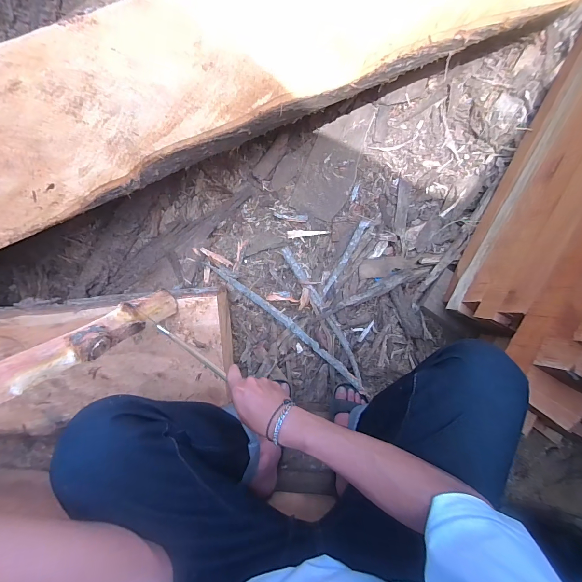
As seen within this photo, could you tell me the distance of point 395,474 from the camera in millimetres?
390

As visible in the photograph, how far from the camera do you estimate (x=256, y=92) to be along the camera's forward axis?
2.179ft

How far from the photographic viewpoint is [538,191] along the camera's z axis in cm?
69.2

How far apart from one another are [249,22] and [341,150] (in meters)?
0.374

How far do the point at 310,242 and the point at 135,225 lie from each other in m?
0.486

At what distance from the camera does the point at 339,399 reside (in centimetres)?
81.4

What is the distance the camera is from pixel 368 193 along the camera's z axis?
36.13 inches

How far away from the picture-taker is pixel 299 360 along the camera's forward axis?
92.1cm

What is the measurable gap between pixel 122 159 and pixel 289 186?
442 millimetres

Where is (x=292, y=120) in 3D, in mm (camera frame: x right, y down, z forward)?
(3, -392, 745)

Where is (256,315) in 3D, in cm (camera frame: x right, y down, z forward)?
(-9.8, 7.1, 92.2)

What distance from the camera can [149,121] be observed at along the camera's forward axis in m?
0.627

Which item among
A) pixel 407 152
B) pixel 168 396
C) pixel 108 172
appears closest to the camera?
pixel 108 172

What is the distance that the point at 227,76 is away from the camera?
0.638m

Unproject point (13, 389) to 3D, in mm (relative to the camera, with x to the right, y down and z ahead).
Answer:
(-321, 114, 376)

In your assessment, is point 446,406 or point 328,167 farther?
point 328,167

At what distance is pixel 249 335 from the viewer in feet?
3.014

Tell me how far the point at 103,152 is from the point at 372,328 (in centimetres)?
75.8

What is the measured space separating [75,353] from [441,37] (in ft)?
3.154

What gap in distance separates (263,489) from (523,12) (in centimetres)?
121.4

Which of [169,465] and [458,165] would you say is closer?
[169,465]

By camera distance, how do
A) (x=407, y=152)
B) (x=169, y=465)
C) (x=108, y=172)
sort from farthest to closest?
(x=407, y=152) > (x=108, y=172) > (x=169, y=465)

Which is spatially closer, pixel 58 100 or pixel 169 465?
pixel 169 465
